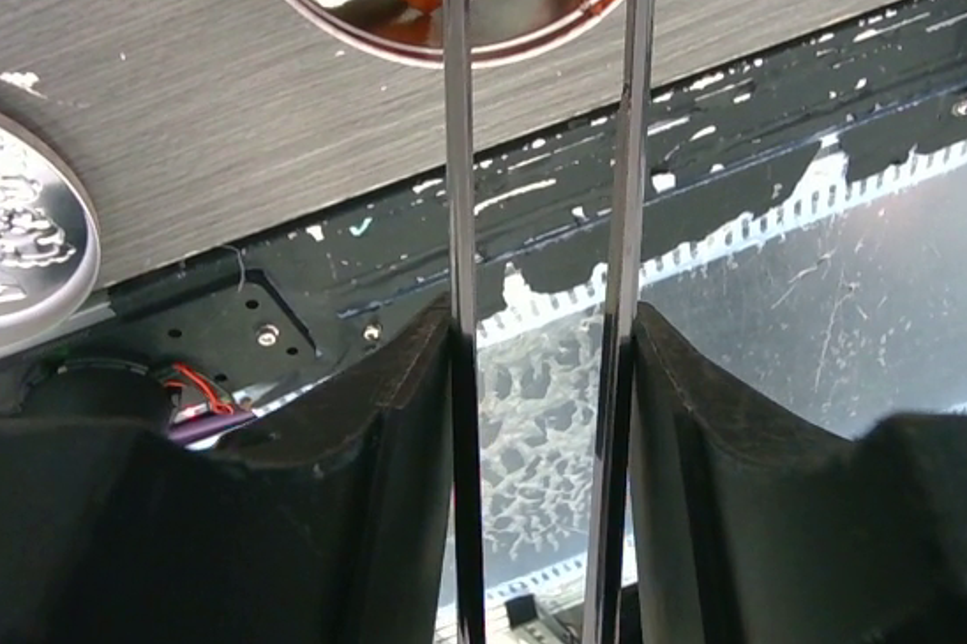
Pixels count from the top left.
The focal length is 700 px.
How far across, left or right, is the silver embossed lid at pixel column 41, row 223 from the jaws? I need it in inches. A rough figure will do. 8 inches to the left
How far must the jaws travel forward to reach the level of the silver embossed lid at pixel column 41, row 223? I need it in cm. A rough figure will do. approx. 10 centimeters
